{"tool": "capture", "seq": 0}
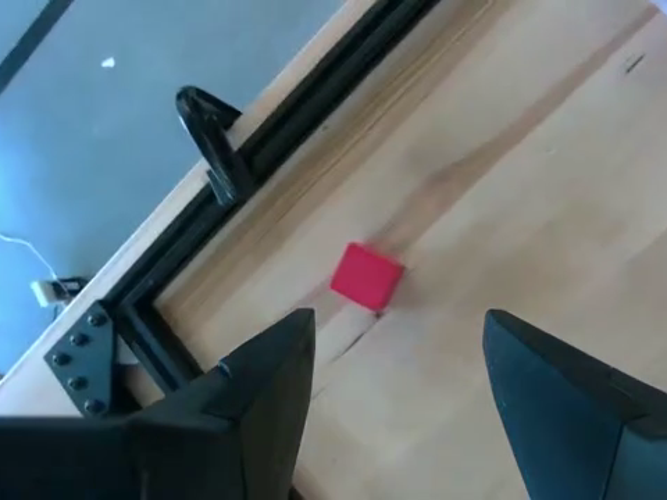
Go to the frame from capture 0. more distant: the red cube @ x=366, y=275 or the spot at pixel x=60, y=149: the spot at pixel x=60, y=149
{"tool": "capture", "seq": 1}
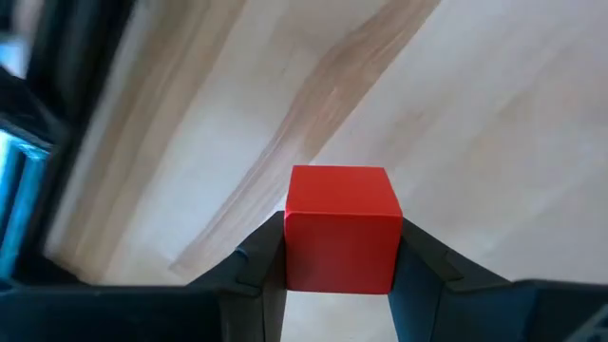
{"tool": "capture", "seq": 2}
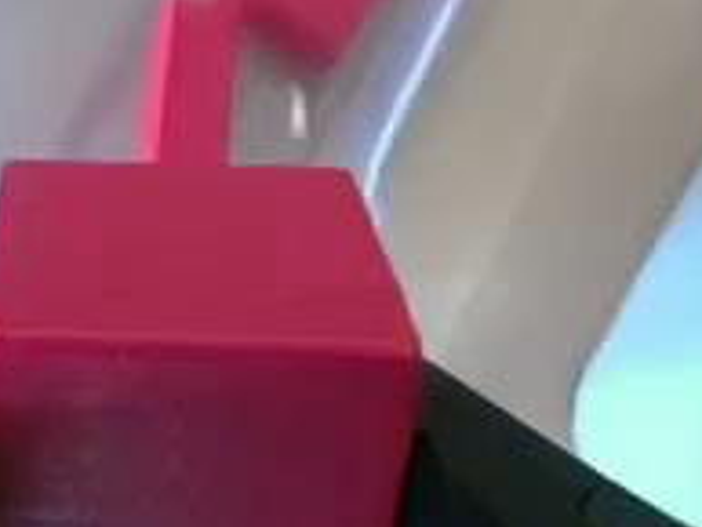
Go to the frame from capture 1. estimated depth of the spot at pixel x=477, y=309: 5.2 cm
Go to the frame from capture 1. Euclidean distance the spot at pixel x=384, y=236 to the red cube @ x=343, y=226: 1.1 cm
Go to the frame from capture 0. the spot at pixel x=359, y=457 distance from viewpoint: 27.5 cm
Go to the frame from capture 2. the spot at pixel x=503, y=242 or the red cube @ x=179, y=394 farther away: the spot at pixel x=503, y=242
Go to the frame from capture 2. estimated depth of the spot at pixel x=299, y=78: 26.6 cm
